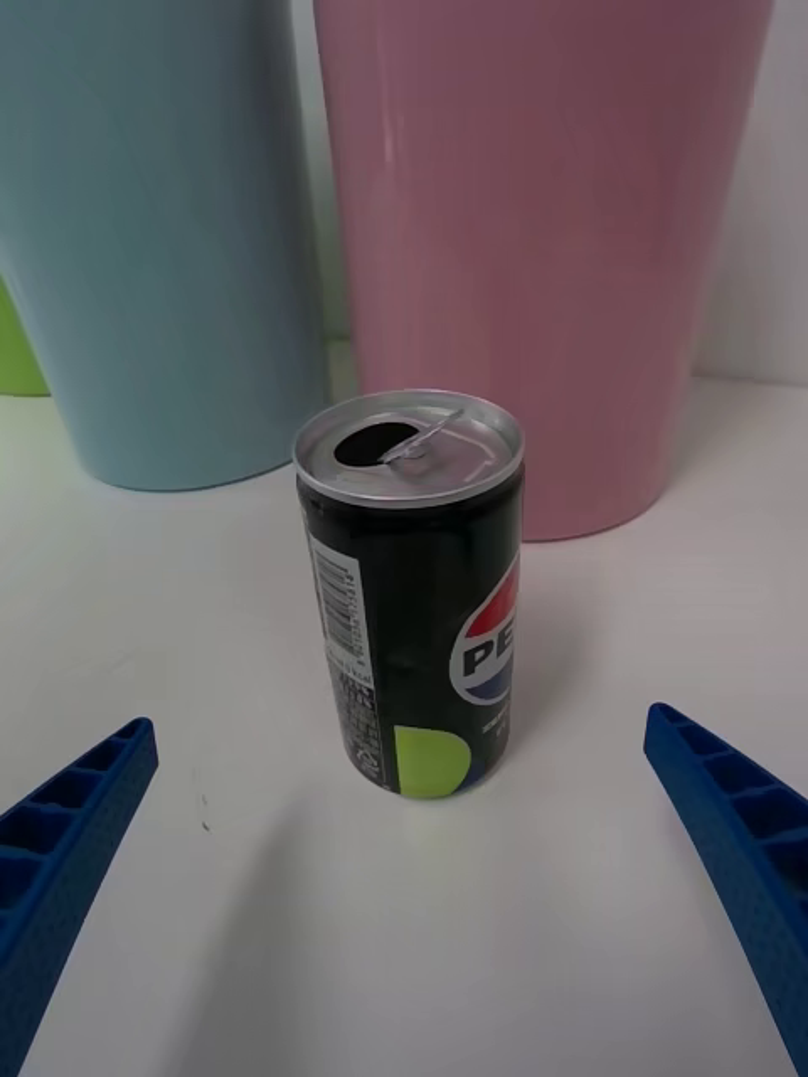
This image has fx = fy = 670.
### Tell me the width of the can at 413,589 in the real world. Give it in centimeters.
My estimate is 4.8 cm.

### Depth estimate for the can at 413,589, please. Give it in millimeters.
Estimated at 141 mm.

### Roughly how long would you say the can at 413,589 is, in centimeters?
Maybe 11.3 cm.

